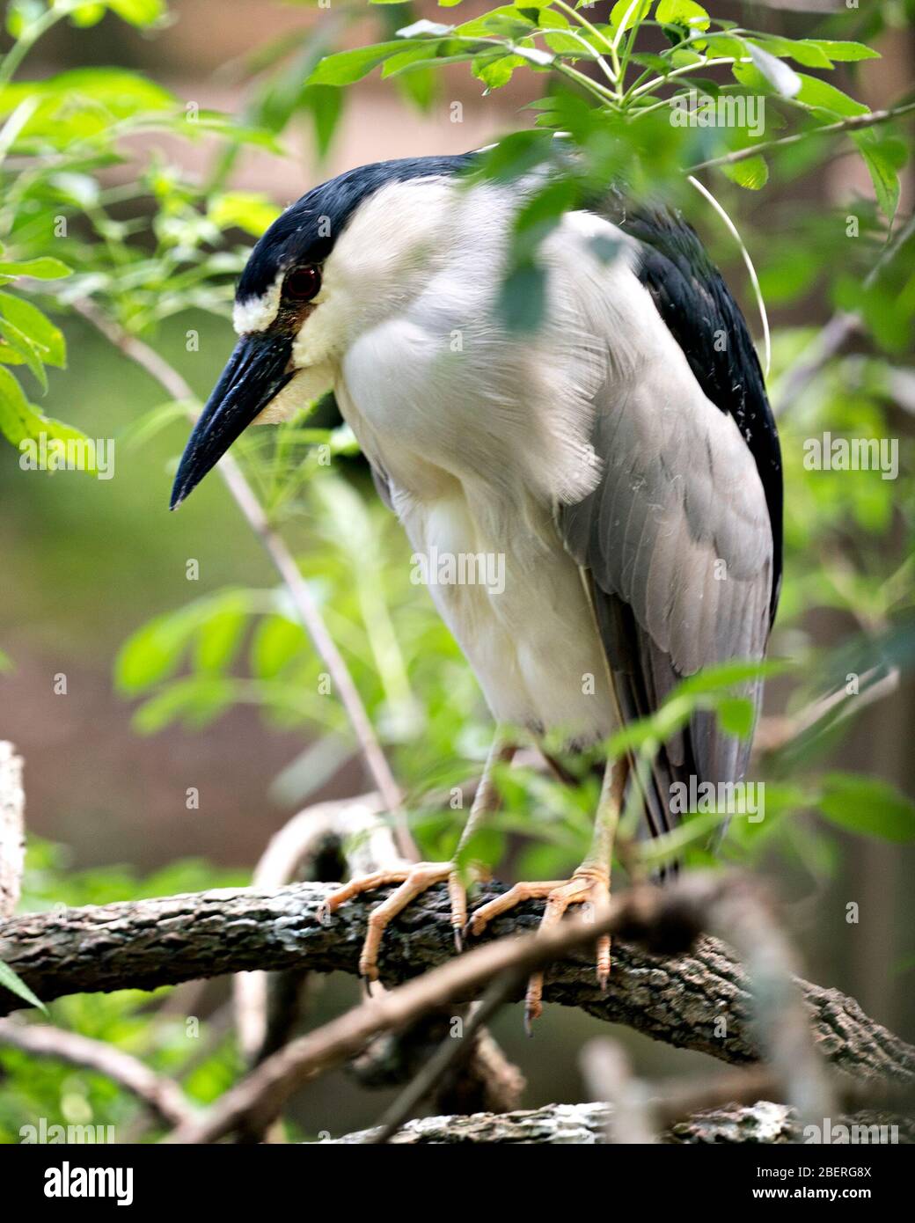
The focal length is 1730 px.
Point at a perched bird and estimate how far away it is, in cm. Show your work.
Position in the image: (532, 466)
Edges: (398, 160), (673, 821)
Apparent span = √((673 - 398)² + (821 - 160)²) = 716 px
Real span ≈ 31.0 cm
Distance from the camera = focal length · real span / apparent span = 1730 · 31.0 / 716 = 74.9 cm
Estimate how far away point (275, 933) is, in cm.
70.1
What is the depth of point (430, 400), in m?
0.717
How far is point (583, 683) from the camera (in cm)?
80.3
